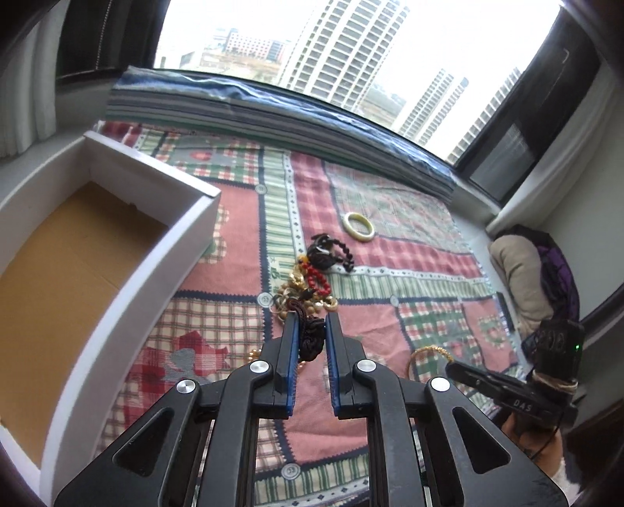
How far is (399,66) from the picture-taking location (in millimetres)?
577

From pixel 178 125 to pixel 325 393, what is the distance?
65.2cm

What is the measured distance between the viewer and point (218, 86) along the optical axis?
465 millimetres

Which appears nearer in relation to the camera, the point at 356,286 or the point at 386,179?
the point at 356,286

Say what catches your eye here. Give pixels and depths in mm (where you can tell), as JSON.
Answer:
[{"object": "pale jade bangle", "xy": [358, 226]}, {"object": "red bead bracelet", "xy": [318, 280]}, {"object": "dark bead bracelet", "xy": [331, 253]}, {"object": "dark brown knotted cord", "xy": [312, 341]}, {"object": "open white box", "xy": [156, 167], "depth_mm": 260}, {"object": "patchwork quilt", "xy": [390, 273], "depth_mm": 478}]

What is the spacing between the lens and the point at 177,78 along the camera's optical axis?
1.393 ft

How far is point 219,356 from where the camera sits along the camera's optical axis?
0.26m

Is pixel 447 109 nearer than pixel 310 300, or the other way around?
pixel 310 300

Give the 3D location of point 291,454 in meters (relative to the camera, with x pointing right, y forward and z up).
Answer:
(-0.021, 0.212, -0.229)

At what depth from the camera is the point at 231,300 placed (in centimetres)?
31.5

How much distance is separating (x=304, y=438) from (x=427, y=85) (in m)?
1.03

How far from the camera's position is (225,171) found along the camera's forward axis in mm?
461

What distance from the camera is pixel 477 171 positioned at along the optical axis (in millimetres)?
996

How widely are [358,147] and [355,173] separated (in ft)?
0.27

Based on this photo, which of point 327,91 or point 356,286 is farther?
point 327,91

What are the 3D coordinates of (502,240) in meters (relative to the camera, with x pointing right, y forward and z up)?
(0.829, 0.792, 0.075)

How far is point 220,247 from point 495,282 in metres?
0.97

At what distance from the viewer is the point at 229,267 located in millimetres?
343
